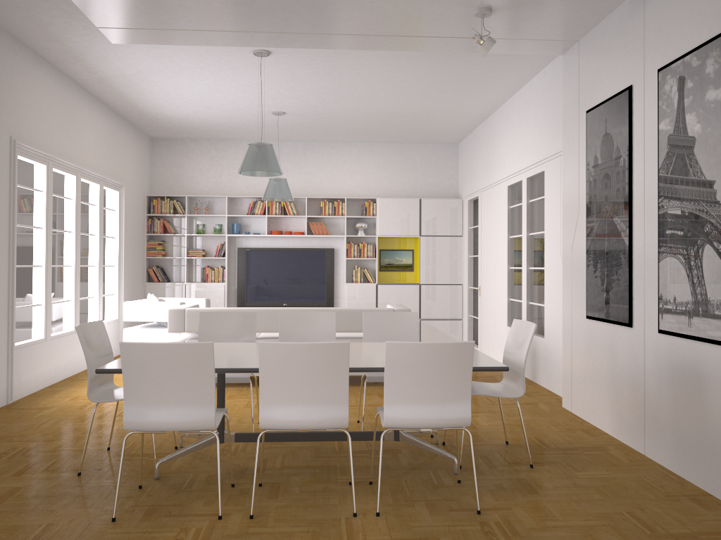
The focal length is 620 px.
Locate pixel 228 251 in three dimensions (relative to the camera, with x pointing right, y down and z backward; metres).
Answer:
(-2.25, -0.09, -10.62)

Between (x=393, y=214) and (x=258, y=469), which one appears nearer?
(x=258, y=469)

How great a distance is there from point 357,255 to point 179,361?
7.54 meters

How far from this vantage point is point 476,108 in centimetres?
863

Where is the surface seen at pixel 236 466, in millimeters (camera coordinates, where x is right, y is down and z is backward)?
(-813, 1374, -4086)

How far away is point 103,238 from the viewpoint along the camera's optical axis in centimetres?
842

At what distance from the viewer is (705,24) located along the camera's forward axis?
370 cm

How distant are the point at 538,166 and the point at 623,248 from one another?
8.30ft

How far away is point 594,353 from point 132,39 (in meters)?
4.84

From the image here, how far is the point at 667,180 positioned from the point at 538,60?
298cm

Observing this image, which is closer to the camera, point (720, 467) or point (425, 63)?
point (720, 467)

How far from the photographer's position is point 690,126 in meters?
3.82

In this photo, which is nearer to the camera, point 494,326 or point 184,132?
point 494,326

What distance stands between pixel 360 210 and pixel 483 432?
645 cm

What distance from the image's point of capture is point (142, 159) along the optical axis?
1023 centimetres

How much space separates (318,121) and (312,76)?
2300mm

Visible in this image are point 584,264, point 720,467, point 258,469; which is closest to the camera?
point 720,467

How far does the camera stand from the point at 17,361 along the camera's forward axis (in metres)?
6.05

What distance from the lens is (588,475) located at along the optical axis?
3940 mm

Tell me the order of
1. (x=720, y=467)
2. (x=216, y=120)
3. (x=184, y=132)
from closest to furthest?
(x=720, y=467) < (x=216, y=120) < (x=184, y=132)

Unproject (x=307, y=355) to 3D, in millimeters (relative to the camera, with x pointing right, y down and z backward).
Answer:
(-274, 508, -3219)

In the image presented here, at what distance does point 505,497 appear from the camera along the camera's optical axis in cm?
356

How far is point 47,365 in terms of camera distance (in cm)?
671
